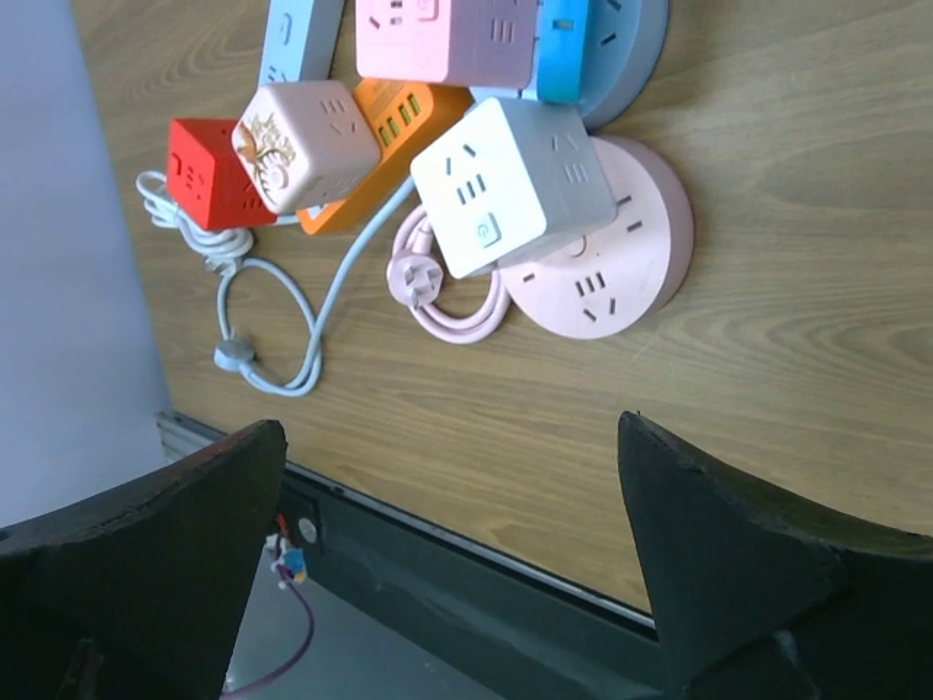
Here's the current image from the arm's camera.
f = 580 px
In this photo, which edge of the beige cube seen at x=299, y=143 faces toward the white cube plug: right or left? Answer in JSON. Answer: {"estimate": "right"}
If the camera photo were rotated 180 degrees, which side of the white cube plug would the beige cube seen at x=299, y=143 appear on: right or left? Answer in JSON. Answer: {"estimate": "right"}
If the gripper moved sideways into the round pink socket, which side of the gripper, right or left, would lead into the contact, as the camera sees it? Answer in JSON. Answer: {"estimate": "right"}
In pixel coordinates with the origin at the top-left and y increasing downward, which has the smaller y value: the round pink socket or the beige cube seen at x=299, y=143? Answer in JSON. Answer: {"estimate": "the beige cube"}
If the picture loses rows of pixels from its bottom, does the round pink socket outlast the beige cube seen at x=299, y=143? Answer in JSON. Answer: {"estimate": "no"}
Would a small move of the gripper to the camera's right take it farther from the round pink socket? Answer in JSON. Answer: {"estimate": "no"}
